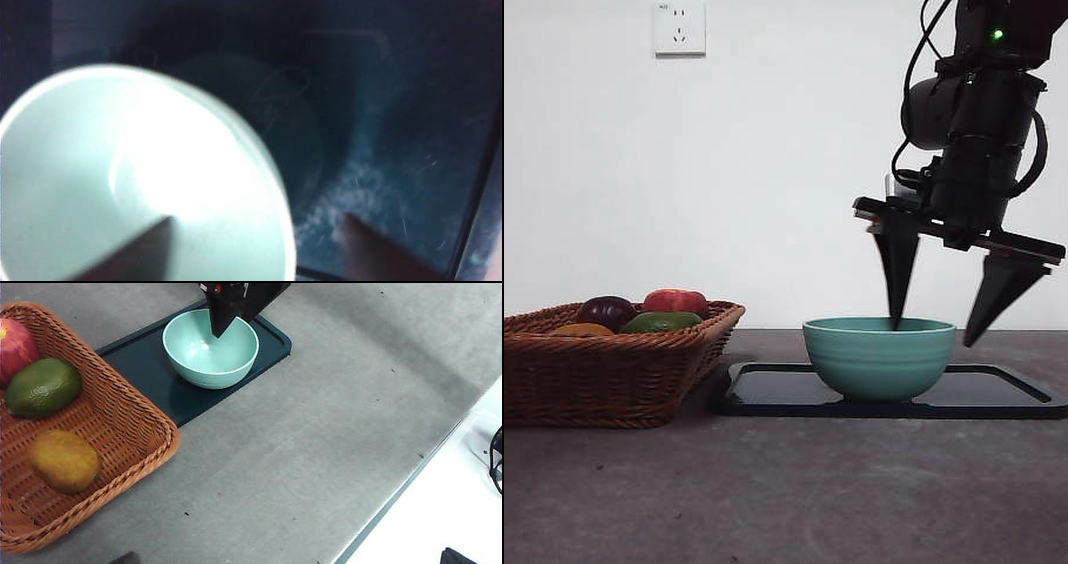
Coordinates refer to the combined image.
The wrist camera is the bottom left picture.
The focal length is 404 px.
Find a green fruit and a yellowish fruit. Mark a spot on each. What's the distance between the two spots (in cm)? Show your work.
Green fruit: pixel (43, 388), depth ≈ 43.9 cm
Yellowish fruit: pixel (63, 460), depth ≈ 40.0 cm
Gap in the image plane ≈ 9.0 cm
Depth gap = 43.9 − 40.0 = 3.9 cm
Straight-line distance = √(gap in the image plane² + depth gap²) = √(9.0² + 3.9²) = 9.8 cm
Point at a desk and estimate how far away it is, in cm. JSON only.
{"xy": [295, 472], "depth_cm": 50.3}
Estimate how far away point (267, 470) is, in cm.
49.7
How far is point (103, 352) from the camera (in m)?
0.544
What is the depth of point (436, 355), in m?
0.675
